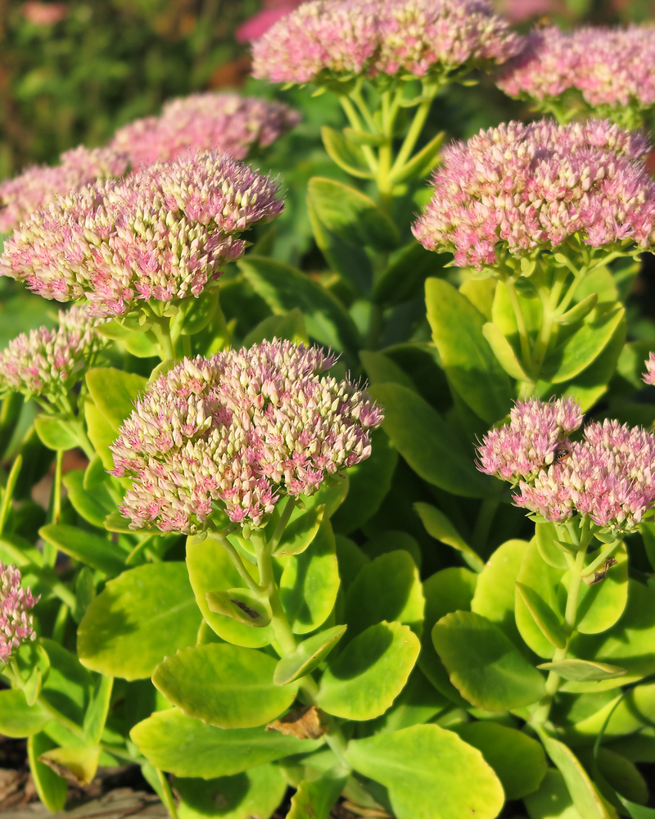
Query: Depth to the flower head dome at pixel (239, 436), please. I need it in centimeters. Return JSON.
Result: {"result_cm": 44.2}
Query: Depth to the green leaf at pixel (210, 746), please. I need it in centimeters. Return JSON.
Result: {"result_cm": 49.8}
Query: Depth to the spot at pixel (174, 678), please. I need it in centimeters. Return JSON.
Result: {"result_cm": 47.5}
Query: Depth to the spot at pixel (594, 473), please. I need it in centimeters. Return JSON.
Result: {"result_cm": 45.0}
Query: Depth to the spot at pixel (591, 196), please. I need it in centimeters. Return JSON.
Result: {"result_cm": 49.2}
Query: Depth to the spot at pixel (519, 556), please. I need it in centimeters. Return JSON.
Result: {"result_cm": 52.3}
